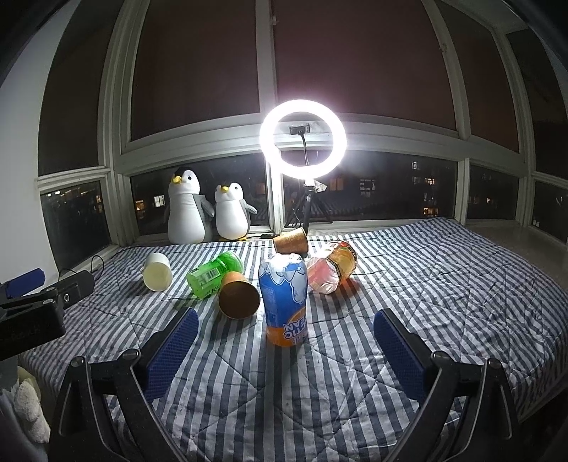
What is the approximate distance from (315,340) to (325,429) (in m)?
0.150

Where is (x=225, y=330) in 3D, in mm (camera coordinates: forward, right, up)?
(343, -101, -145)

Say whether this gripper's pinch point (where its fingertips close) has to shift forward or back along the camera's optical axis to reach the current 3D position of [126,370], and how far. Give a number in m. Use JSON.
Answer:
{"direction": "back", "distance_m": 0.075}

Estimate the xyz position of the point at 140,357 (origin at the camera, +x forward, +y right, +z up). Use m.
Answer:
(0.065, -0.058, -0.045)

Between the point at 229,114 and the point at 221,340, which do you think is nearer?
the point at 221,340

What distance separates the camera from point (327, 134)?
70.3 centimetres

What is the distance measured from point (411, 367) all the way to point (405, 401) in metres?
0.208

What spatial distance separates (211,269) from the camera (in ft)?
1.464

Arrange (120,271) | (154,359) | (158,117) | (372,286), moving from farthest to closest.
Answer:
1. (158,117)
2. (120,271)
3. (372,286)
4. (154,359)

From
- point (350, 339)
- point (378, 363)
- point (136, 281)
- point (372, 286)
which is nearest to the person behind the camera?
point (378, 363)

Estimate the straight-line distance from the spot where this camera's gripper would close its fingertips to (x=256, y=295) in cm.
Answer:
26.0

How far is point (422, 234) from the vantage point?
0.648 metres

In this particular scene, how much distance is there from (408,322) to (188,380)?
0.357 metres

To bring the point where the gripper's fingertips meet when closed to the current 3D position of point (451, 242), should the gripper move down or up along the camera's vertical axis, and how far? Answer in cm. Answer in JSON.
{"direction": "up", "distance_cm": 4.5}

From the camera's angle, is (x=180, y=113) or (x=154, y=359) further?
(x=180, y=113)

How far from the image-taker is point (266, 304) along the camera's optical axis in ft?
0.965

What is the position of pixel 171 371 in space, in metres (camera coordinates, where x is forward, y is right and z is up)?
(0.078, -0.051, -0.058)

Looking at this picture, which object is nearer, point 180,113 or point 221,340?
point 221,340

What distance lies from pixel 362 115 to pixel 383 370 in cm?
84.8

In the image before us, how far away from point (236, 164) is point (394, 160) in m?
0.665

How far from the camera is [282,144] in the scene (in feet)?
2.377

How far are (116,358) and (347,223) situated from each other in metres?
0.878

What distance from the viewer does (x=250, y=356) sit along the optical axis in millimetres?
286

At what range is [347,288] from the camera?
44.3 centimetres

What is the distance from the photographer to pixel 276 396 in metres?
0.222

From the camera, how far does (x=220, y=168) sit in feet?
2.689

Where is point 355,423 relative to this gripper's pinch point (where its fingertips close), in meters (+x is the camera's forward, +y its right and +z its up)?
(0.046, 0.079, -0.163)
